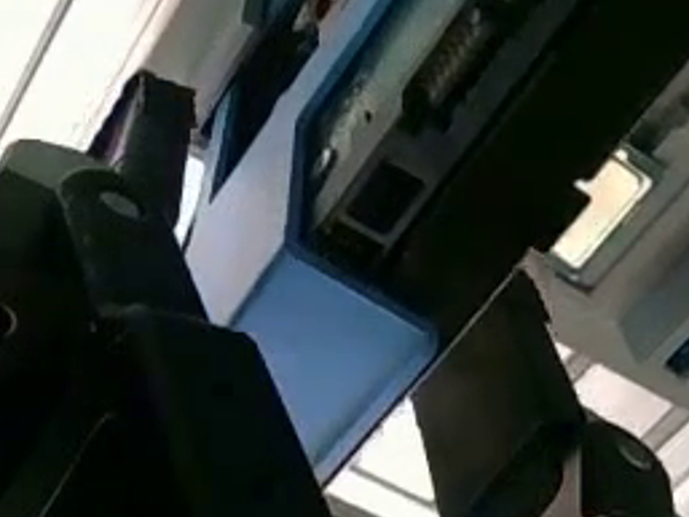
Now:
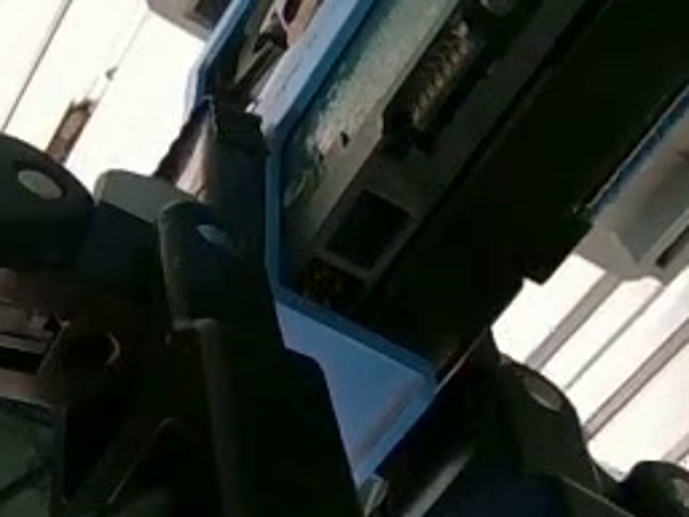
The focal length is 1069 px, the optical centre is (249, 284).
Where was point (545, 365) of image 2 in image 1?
out of view
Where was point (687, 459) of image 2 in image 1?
out of view
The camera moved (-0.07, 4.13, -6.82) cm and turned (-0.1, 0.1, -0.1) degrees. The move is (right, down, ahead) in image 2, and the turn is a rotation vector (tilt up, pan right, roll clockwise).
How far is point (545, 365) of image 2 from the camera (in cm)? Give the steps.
In image 1: out of view, so can't triangulate
Estimated depth ≈ 41.9 cm
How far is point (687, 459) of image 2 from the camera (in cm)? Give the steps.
In image 1: out of view, so can't triangulate
Estimated depth ≈ 44.1 cm
